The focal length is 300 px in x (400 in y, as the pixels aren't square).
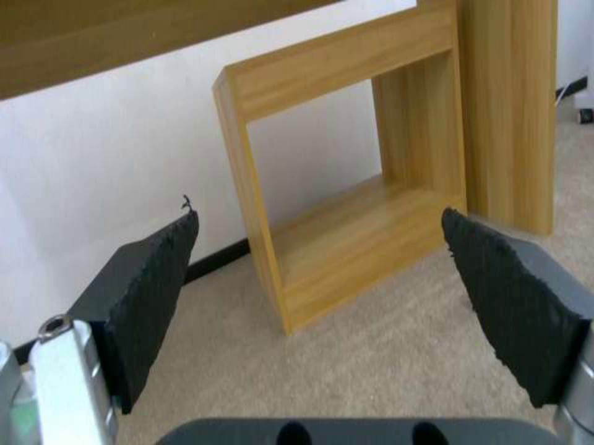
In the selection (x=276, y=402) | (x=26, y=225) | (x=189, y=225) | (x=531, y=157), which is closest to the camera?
(x=189, y=225)

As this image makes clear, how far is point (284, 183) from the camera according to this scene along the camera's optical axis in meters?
1.273

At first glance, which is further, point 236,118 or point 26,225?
point 26,225

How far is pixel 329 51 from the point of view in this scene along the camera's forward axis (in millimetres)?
681

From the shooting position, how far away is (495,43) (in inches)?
30.41

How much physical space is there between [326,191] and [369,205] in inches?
13.95

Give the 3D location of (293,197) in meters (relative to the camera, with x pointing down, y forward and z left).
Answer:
(-0.076, 1.297, 0.027)

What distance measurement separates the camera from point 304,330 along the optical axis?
29.75 inches

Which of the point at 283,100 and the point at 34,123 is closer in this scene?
the point at 283,100

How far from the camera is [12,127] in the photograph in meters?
0.905

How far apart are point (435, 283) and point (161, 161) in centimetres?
94.0

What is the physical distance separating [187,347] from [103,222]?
19.45 inches

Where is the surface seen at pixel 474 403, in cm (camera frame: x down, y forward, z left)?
(22.7, 49.4, -28.9)

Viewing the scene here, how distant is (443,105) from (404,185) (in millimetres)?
278

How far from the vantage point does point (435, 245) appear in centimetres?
88.6

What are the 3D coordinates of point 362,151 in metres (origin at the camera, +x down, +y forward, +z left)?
(-0.241, 1.392, -0.288)

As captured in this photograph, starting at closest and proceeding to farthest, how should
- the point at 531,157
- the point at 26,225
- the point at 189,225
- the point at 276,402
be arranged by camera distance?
the point at 189,225 < the point at 276,402 < the point at 531,157 < the point at 26,225

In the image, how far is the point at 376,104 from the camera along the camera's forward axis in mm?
1162

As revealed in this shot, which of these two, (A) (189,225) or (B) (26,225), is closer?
(A) (189,225)

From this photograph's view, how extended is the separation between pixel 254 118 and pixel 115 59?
0.369 meters

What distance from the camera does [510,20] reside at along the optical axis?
2.369ft

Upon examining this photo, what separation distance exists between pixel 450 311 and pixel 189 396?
1.996 feet

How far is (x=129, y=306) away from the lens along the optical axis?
7.6 cm
